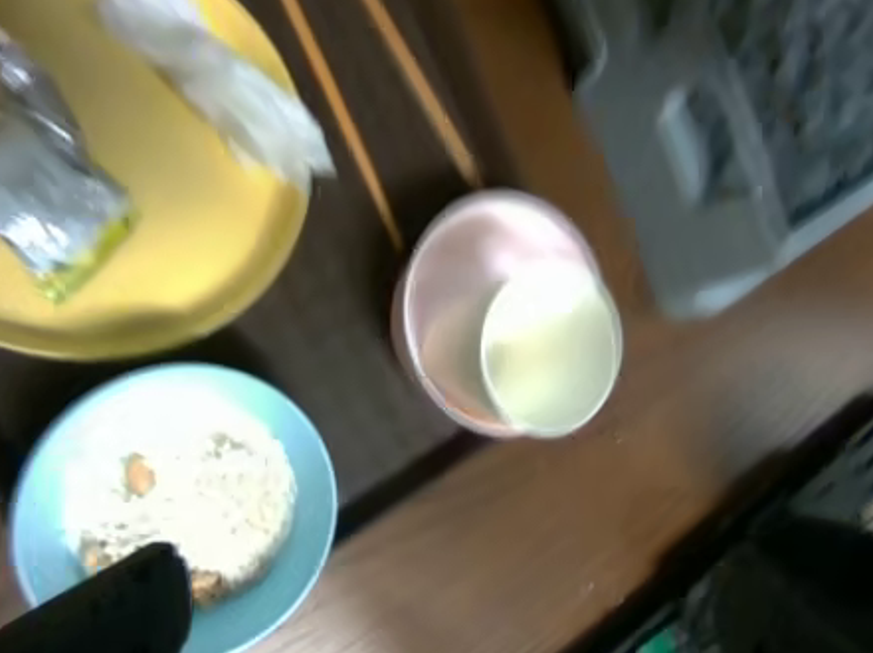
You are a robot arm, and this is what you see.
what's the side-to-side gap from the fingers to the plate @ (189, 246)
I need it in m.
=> left by 0.12 m
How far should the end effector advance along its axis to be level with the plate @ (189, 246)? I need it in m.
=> 0.22 m
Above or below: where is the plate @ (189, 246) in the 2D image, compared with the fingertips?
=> above
